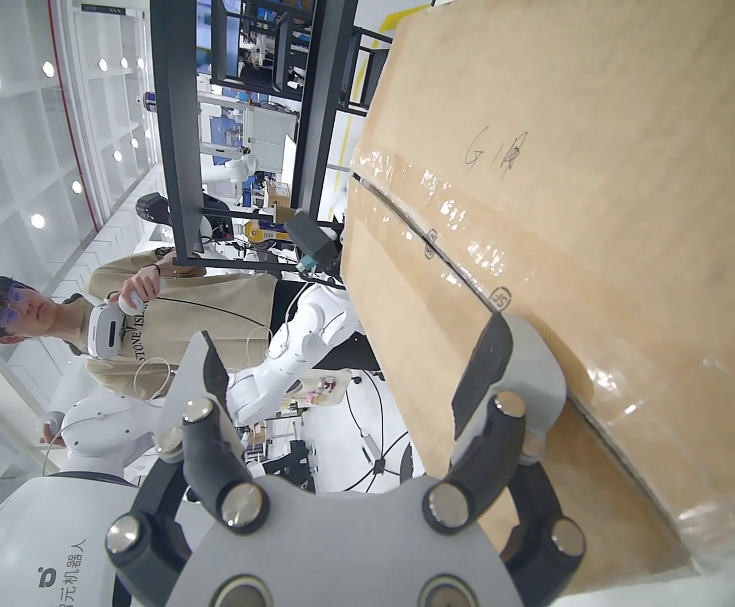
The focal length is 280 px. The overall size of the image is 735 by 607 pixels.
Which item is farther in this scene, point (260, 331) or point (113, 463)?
point (260, 331)

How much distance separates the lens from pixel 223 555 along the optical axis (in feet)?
0.156

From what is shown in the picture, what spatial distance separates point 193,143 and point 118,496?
2.504 feet

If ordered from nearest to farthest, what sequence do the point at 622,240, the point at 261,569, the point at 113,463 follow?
1. the point at 261,569
2. the point at 622,240
3. the point at 113,463

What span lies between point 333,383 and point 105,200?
475.6 centimetres

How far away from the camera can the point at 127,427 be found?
444 mm

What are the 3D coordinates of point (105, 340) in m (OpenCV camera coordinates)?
(-0.693, 0.103, 0.724)

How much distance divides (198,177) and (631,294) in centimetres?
94.1

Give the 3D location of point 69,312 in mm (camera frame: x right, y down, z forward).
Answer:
(-787, 28, 705)

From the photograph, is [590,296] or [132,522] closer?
[132,522]

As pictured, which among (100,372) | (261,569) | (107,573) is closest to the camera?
(261,569)

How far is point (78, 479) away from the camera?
348 mm

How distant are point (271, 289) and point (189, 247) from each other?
1.193ft

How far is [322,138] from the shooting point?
0.639m

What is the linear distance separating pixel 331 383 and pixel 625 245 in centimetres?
142.4

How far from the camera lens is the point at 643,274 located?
0.065 meters

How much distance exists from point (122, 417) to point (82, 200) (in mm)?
4950

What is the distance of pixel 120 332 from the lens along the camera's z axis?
30.64 inches

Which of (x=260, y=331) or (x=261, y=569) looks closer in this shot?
(x=261, y=569)

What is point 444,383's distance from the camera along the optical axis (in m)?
0.152

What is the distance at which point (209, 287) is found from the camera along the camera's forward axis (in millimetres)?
934

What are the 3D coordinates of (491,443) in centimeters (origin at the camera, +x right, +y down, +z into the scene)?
(3.1, 3.4, 6.6)

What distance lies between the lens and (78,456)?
15.42 inches
